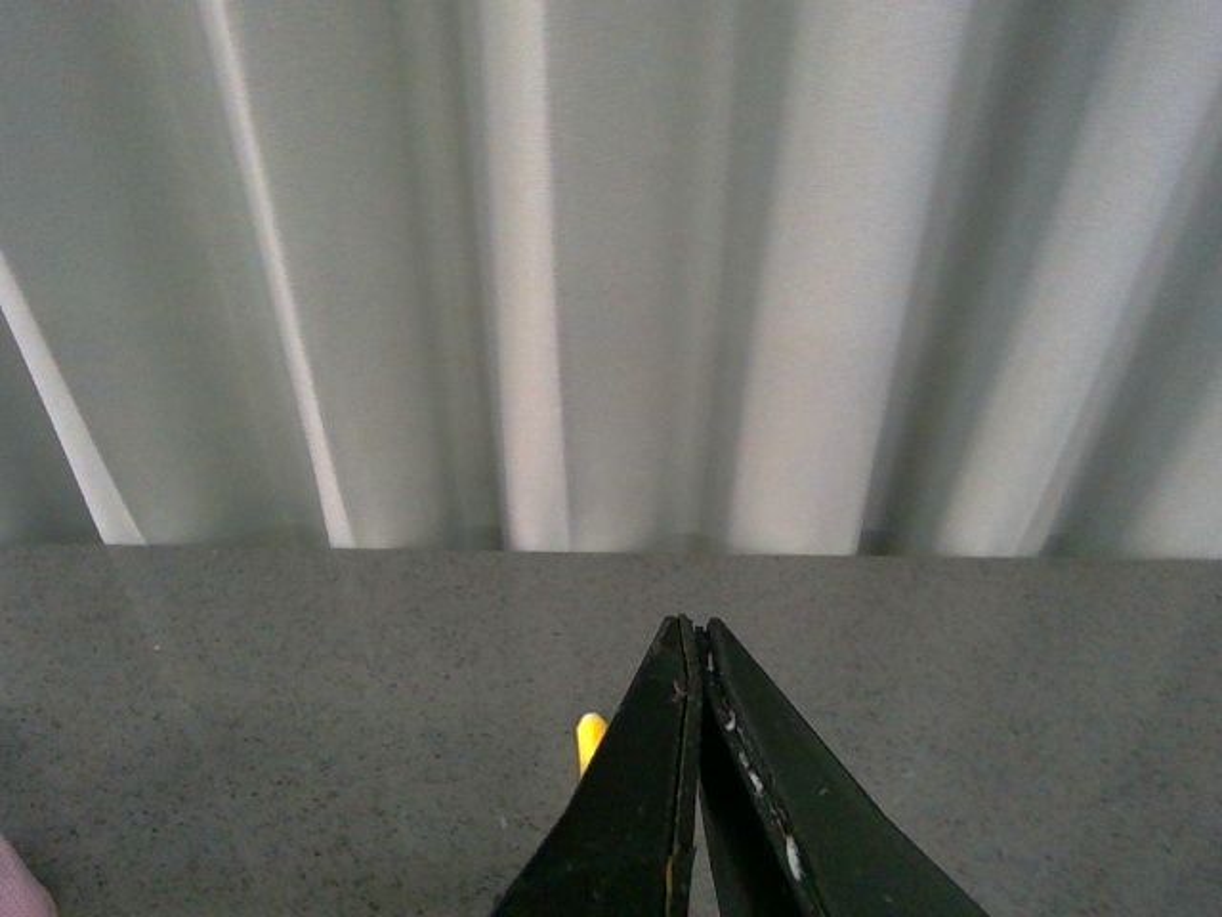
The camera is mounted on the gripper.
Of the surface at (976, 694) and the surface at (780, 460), the surface at (976, 694) is lower.
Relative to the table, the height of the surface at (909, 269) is 21.1 cm.
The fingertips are 26.5 cm off the table.
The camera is 33.6 cm above the table.
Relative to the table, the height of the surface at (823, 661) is 0.0 cm.
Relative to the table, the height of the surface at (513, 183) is 25.7 cm.
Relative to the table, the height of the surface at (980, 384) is 12.8 cm.
